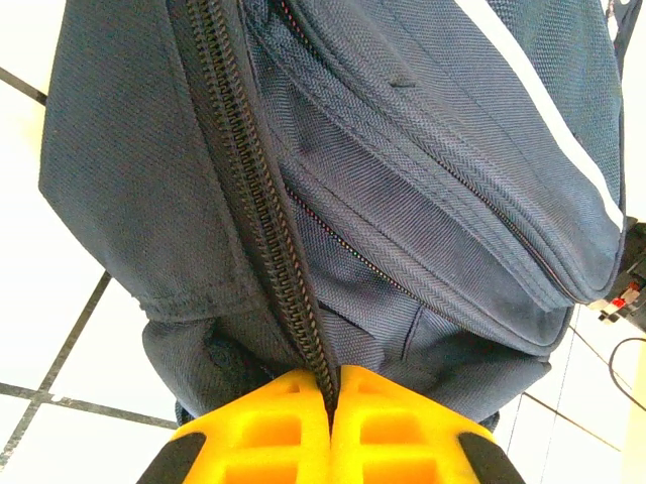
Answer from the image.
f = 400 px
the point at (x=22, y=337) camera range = 14.6 cm
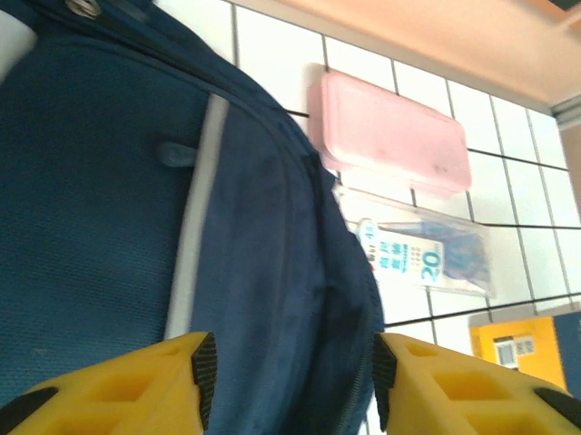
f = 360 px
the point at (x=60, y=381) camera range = 6.7 cm
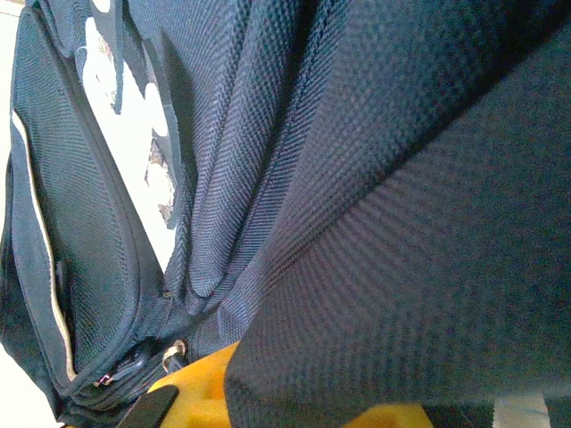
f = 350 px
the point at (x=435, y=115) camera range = 5.3 cm
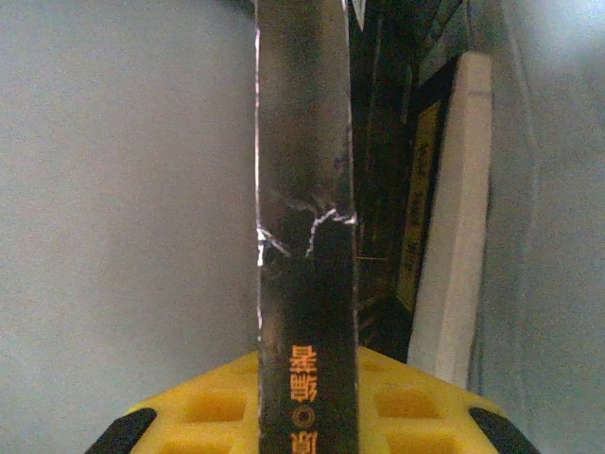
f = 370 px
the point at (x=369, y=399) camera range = 6.6 cm
